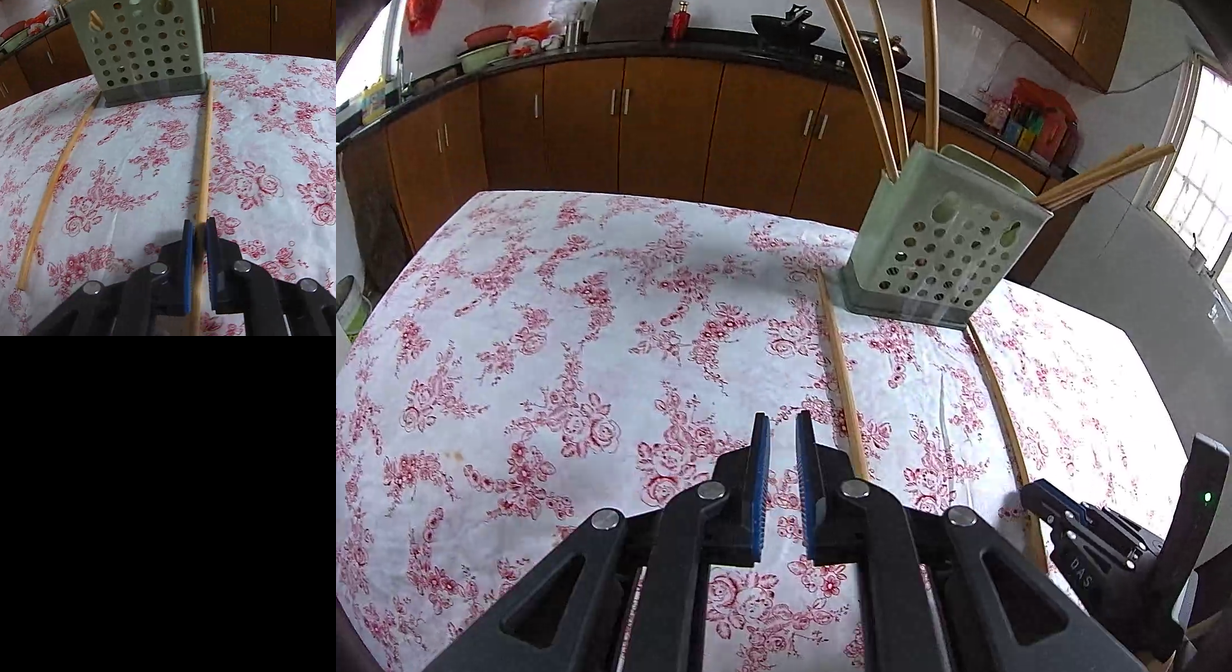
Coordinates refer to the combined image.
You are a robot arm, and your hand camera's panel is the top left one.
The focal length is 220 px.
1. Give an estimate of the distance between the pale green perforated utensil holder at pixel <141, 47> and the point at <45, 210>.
Approximately 17.9 cm.
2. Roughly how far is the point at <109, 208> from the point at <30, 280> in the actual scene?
Approximately 9.1 cm.
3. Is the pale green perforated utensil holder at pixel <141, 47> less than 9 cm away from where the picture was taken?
No.
